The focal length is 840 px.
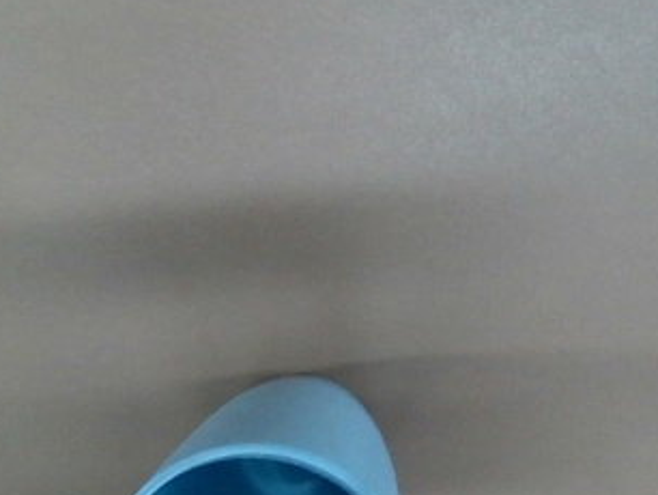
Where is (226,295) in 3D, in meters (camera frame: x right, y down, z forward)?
(-0.036, 0.017, 0.303)

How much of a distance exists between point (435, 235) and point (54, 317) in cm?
14.0

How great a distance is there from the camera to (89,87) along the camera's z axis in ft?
0.971

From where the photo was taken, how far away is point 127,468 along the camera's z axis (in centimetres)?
31.5

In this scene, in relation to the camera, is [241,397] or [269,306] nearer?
[241,397]

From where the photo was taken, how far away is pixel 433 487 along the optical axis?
30.5cm

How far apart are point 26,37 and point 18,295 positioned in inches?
3.58

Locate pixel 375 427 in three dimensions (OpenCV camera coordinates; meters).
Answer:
(0.016, 0.062, 0.289)

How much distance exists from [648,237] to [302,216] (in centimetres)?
12.2

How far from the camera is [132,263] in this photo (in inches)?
11.97

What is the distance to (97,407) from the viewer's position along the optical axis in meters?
0.313

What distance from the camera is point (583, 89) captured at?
280 millimetres

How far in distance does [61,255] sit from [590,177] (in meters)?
0.189

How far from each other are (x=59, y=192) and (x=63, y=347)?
0.056 m

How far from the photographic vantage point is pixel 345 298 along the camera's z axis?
0.298 meters

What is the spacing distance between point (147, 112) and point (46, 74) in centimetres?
3.7

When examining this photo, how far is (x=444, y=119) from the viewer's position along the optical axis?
286 mm

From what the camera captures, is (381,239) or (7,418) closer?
(381,239)

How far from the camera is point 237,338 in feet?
0.999

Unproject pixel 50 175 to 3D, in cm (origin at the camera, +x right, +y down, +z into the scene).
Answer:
(-9.7, -2.5, 30.2)
